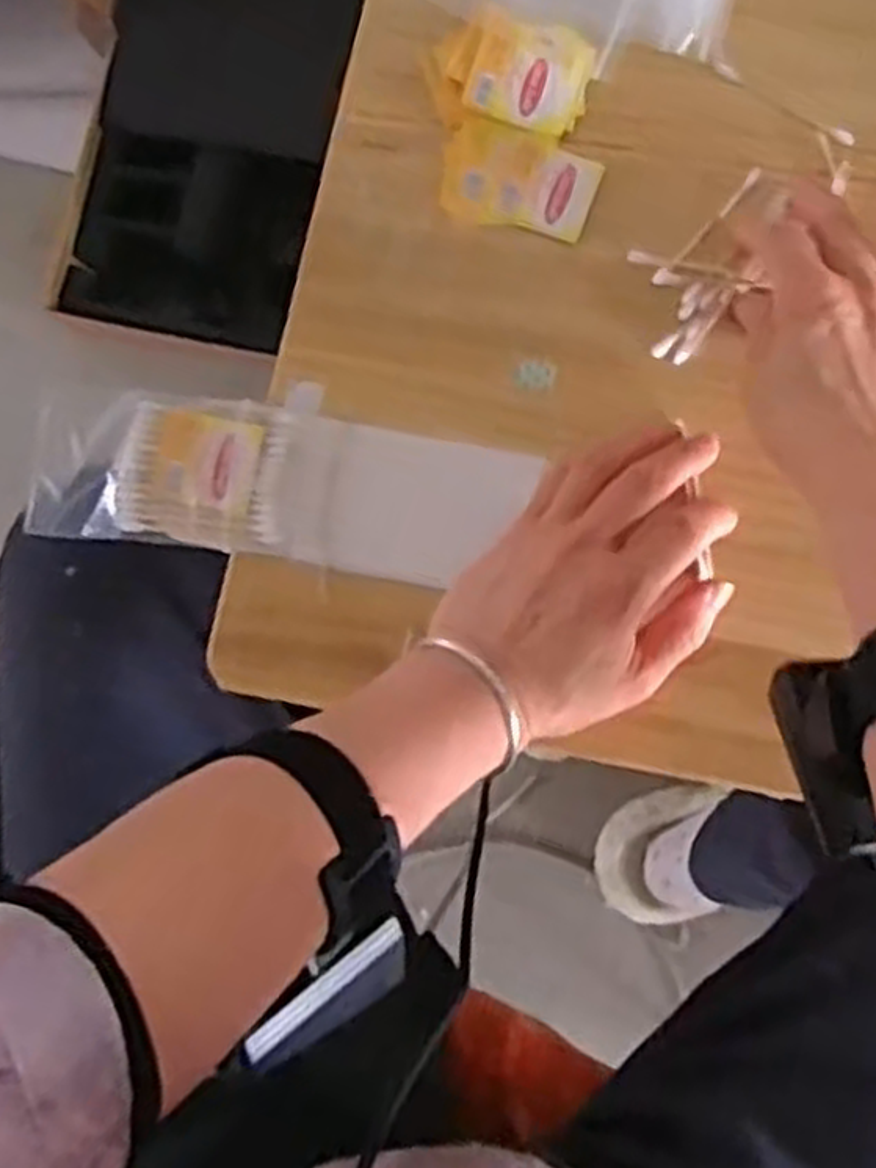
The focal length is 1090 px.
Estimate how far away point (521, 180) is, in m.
0.517
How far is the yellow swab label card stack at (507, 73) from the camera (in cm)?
52.4
